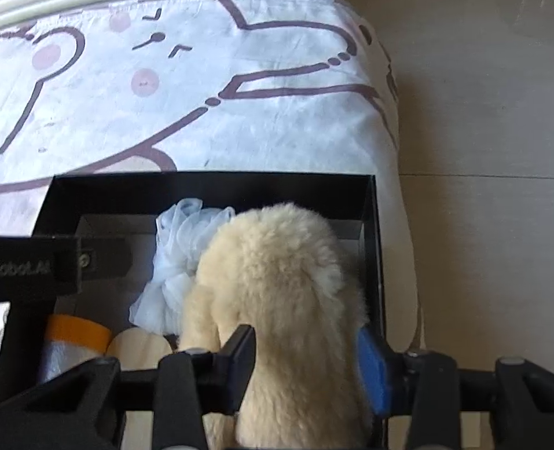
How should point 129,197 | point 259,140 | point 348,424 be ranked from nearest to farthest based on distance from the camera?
point 348,424 < point 129,197 < point 259,140

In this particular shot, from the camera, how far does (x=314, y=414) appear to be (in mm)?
175

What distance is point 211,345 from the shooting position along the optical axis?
7.75 inches

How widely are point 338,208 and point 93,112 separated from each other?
26.8 centimetres

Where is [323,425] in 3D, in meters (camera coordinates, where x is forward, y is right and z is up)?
(0.175, 0.019, -0.088)

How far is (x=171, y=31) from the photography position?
1.454ft

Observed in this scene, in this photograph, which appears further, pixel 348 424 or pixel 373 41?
pixel 373 41

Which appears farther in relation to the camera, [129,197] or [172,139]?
[172,139]

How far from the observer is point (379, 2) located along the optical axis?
2.551ft

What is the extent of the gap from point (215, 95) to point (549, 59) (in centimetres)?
67.4

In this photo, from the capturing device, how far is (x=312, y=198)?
0.823ft

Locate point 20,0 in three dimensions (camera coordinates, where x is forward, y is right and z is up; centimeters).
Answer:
(46.9, -36.7, 31.3)

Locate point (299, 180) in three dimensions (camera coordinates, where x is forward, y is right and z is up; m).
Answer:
(0.243, 0.013, 0.025)

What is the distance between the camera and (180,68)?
406 millimetres

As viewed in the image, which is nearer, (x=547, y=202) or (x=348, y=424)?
(x=348, y=424)

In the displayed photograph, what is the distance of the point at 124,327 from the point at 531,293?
43.1cm

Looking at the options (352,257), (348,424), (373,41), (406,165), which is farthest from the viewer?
(406,165)

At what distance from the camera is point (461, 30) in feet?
2.34

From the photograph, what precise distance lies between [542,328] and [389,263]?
0.890 ft

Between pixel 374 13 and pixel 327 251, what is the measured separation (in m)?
0.70

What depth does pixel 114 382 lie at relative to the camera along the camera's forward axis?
8.4 centimetres

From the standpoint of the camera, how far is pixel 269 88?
374 mm

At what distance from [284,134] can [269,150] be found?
0.068 ft
